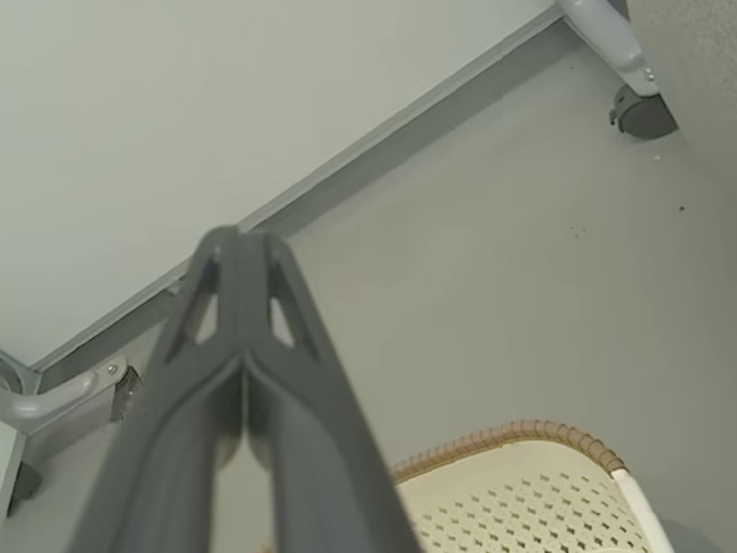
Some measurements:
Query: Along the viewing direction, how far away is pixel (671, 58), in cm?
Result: 44.2
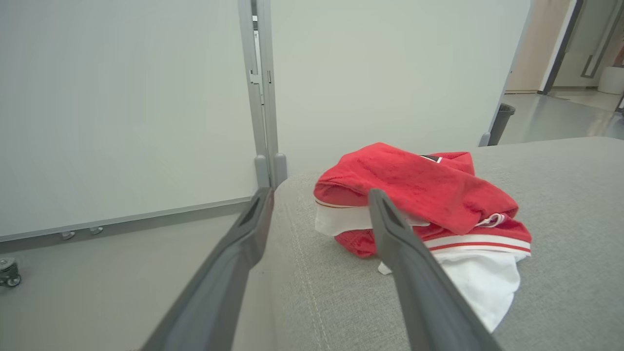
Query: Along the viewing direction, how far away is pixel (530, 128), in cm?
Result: 195.8
